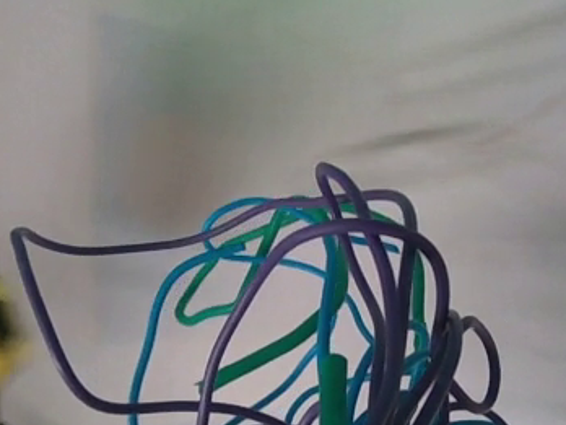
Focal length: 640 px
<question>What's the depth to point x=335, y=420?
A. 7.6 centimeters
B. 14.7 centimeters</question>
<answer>A</answer>
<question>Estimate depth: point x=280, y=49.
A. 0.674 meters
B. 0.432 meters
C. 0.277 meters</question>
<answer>C</answer>
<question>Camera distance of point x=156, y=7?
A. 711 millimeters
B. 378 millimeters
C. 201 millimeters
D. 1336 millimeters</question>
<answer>B</answer>
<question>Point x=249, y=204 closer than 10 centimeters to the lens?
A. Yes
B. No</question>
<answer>B</answer>
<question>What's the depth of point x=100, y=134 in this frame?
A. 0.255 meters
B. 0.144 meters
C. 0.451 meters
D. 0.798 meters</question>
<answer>C</answer>
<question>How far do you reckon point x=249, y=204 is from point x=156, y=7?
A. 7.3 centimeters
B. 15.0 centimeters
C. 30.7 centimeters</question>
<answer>B</answer>
